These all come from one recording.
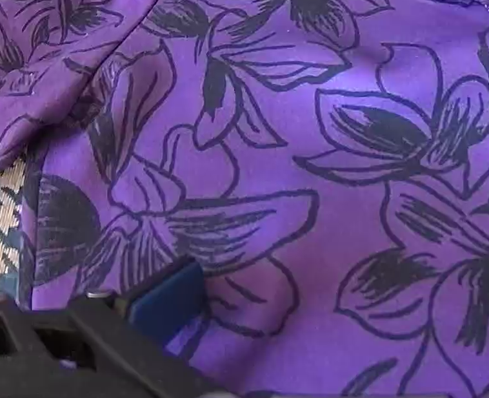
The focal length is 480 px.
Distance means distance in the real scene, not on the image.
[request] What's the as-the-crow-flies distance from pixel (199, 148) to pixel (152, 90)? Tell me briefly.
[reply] About 4.1 cm, straight-line.
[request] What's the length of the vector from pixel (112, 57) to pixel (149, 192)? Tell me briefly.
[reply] Close to 7.5 cm.
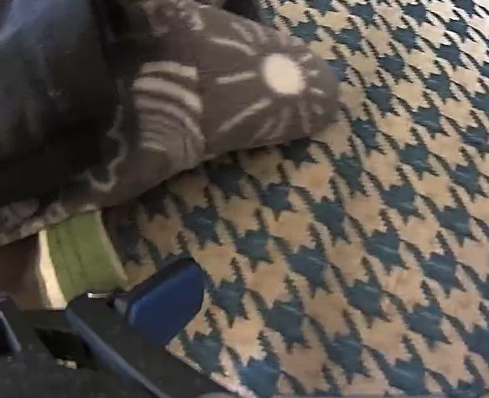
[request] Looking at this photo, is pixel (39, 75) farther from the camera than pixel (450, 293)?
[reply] No
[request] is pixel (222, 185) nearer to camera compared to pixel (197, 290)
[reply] No
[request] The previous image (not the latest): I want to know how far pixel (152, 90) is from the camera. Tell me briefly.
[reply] It's roughly 21.1 cm from the lens.
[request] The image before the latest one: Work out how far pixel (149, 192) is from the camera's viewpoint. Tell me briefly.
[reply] Approximately 18.5 cm.
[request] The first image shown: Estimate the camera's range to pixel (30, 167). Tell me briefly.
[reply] 20.6 cm from the camera.
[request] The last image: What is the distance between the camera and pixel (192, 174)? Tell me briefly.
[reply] About 19.9 cm from the camera.
